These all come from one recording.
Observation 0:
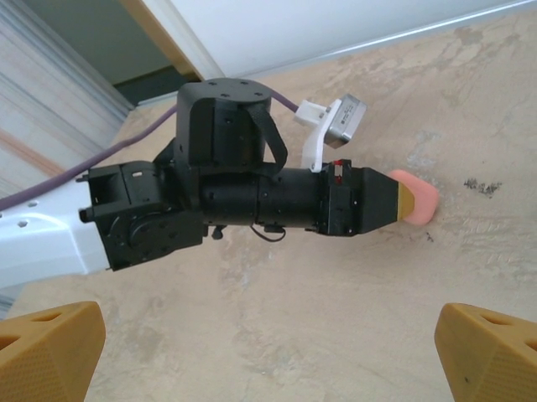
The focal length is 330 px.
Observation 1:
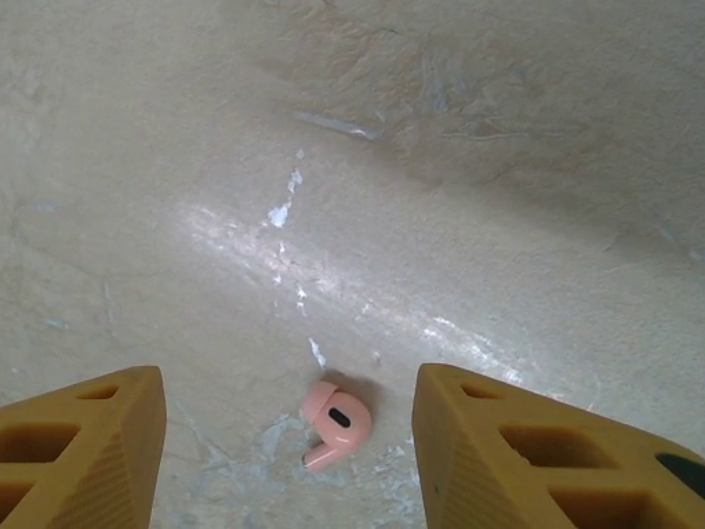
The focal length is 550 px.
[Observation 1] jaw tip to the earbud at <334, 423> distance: 2.8 inches
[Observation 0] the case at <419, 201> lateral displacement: right: 5.9 inches
